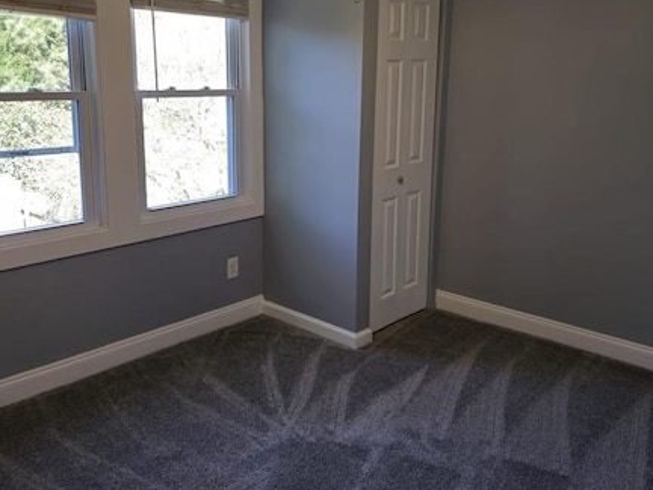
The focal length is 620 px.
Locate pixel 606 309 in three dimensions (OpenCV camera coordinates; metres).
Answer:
(1.45, 0.33, 3.28)

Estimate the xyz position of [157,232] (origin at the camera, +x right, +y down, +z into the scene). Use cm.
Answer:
(-87, -7, 318)

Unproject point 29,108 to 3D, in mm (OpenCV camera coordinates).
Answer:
(-1298, -598, 2647)

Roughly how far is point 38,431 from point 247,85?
1984 mm

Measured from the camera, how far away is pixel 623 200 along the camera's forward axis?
310cm

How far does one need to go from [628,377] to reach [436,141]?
1.60 m

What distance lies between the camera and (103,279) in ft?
9.92

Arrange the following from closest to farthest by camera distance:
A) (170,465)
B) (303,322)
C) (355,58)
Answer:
(170,465) → (355,58) → (303,322)

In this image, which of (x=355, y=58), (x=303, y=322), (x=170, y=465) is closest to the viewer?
(x=170, y=465)

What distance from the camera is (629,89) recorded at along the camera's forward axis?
2959 mm

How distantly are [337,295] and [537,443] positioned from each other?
1.25m

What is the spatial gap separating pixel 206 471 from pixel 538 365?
176 centimetres

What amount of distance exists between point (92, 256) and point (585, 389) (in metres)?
2.42

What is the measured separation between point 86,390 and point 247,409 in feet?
2.54

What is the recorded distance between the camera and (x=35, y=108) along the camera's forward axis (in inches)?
105

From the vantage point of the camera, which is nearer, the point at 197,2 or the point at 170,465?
the point at 170,465

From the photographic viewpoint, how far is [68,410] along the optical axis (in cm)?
276

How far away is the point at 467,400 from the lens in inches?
115

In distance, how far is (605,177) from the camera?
313cm

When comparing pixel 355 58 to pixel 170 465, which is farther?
pixel 355 58

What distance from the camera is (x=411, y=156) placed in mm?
3531

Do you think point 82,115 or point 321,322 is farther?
point 321,322

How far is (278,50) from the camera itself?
10.9ft
